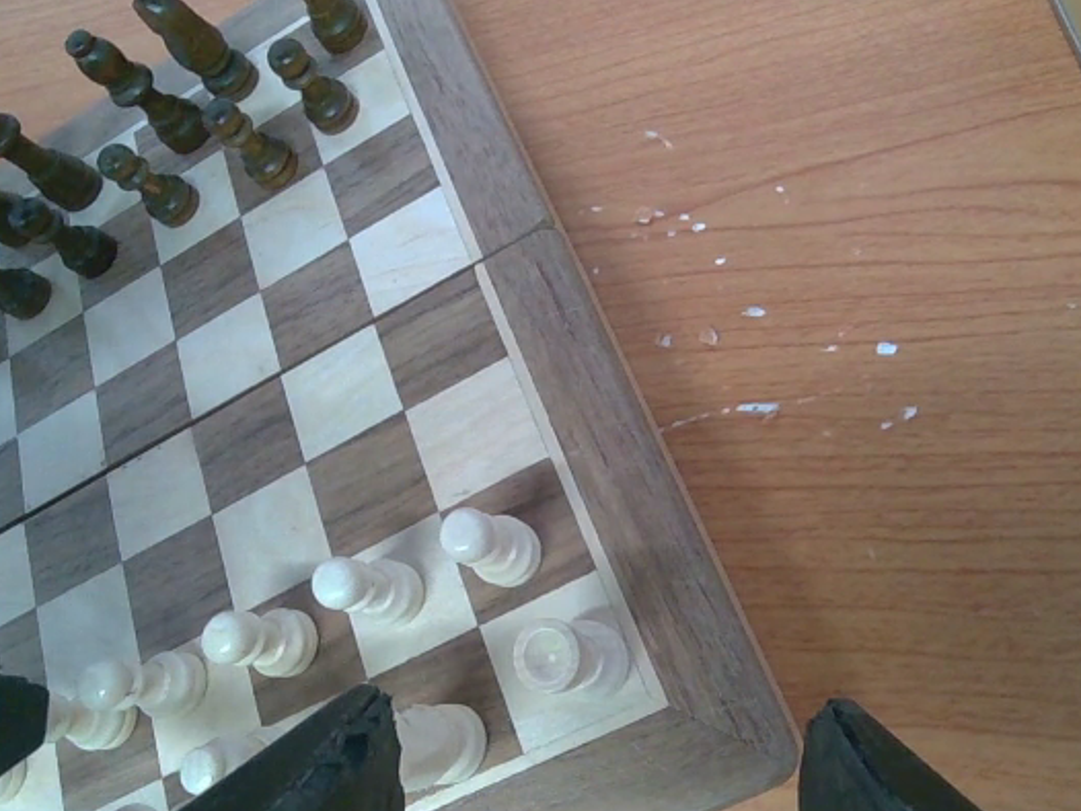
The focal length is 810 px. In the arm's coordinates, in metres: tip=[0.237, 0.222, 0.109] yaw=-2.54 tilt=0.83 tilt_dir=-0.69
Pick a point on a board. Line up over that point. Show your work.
Board: at (609, 430)
Going straight down, the gripper lands at: (721, 720)
Offset right in the image ≈ -0.023 m
Offset up in the image ≈ 0.064 m
Image right, in the arm's axes = (cos(yaw), sin(yaw)) = (cos(-2.54), sin(-2.54)) = (-0.824, -0.566)
Image up, in the arm's axes = (-sin(yaw), cos(yaw)) = (0.566, -0.824)
Move = offset right × image right + offset up × image up = -0.023 × (-0.824, -0.566) + 0.064 × (0.566, -0.824) = (0.055, -0.040) m
Goal = tip + move = (0.237, 0.222) + (0.055, -0.040) = (0.292, 0.182) m
Length of the move = √(0.055² + (-0.040)²) = 0.068 m
Lined up before the move (within 0.02 m)? 0.068 ≥ 0.02, so no
